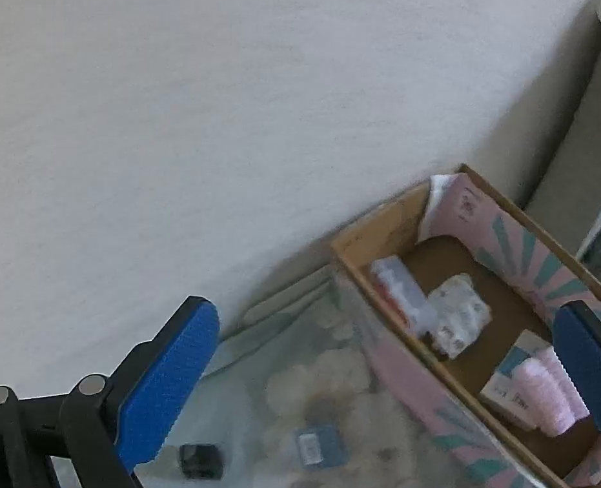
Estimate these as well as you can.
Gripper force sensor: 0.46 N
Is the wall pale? Yes, the wall is a pale whitish grey.
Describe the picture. Two blue-padded gripper fingers are seen over a pale patterned surface by a light wall, with an open cardboard box holding several small items on the right.
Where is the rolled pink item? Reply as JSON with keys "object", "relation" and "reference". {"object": "rolled pink item", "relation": "in", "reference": "open cardboard box"}
What's the distance between the point near (316, 447) and pixel (292, 370)? 8.4 cm
Which of pixel (175, 234) and the point near (316, 447) is at the greater distance from the camera? the point near (316, 447)
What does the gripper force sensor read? The gripper force sensor reads 0.46 N.
